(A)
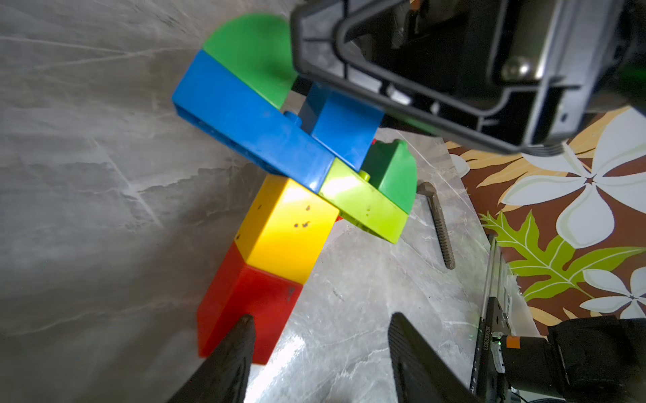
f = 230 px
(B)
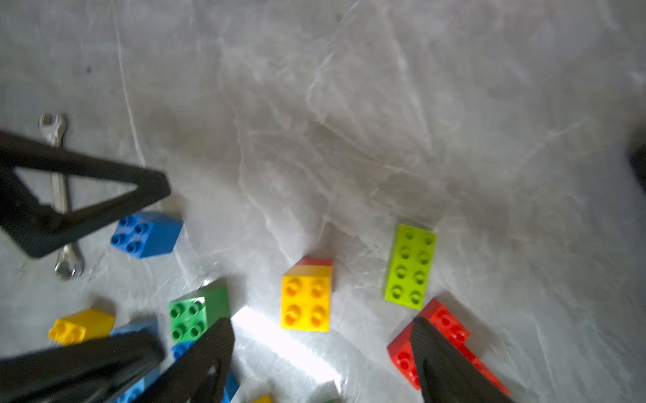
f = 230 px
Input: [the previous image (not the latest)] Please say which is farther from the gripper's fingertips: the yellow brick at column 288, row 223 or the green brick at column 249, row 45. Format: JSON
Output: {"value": "green brick"}
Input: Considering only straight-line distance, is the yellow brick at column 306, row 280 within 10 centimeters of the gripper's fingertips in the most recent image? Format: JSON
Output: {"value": true}
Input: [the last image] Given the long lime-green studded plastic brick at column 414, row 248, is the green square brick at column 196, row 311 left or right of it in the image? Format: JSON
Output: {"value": "left"}
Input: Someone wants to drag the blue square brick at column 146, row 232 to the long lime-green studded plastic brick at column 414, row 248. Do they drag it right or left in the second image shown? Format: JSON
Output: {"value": "right"}
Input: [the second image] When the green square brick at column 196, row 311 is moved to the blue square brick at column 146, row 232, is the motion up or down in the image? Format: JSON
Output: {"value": "up"}
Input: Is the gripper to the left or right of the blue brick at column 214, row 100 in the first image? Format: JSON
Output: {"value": "right"}
